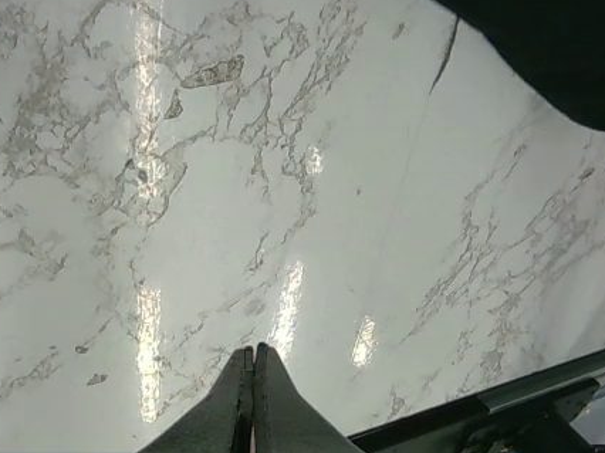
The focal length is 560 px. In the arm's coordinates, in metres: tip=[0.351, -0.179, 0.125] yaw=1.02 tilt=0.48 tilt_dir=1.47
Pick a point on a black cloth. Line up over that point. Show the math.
Black cloth: pixel (600, 23)
Spot straight below the gripper: (138, 174)
Gap right in the image: about 0.210 m
Gap up in the image: about 0.044 m
Image right, in the arm's axes = (cos(yaw), sin(yaw)) = (cos(1.02), sin(1.02)) = (0.523, 0.852)
Image up, in the arm's axes = (-sin(yaw), cos(yaw)) = (-0.852, 0.523)
Move = gap right * image right + gap up * image up = 0.210 * (0.523, 0.852) + 0.044 * (-0.852, 0.523) = (0.072, 0.202) m
Goal = tip + move = (0.351, -0.179) + (0.072, 0.202) = (0.423, 0.023) m
Length of the move = sqrt(0.072^2 + 0.202^2) = 0.214 m
Lined up already (within 0.02 m)? 0.214 >= 0.02, so no
